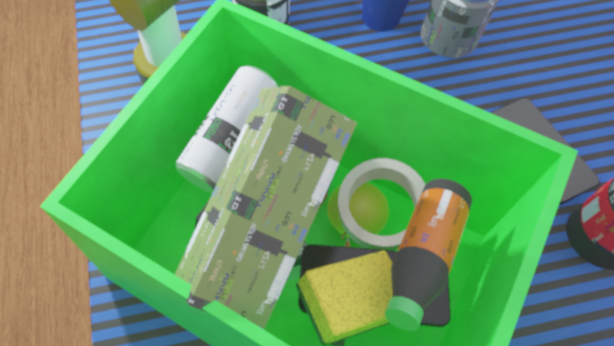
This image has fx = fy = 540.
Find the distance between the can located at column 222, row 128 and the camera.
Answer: 0.543 m
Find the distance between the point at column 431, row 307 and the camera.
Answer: 0.573 m
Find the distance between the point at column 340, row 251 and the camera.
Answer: 0.599 m
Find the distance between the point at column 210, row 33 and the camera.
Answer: 0.601 m
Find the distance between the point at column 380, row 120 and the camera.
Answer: 0.628 m
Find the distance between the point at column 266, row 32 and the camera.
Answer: 0.596 m
